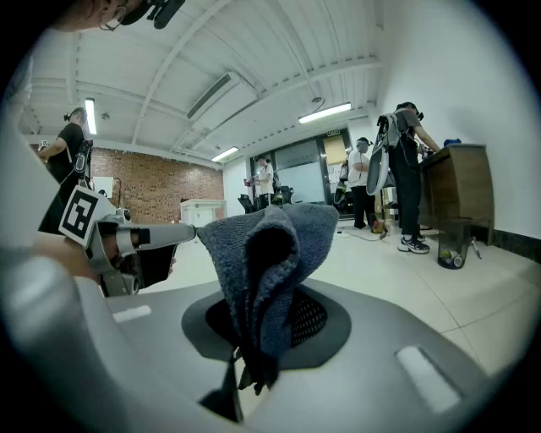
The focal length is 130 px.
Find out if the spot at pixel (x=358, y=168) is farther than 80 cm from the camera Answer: Yes.
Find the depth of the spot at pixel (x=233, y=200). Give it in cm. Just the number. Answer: 475
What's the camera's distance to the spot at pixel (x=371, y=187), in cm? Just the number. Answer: 103
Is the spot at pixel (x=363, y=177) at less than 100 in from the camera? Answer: Yes.
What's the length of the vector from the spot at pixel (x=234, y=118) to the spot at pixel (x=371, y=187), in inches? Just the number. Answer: 119
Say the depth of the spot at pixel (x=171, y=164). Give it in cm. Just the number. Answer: 335
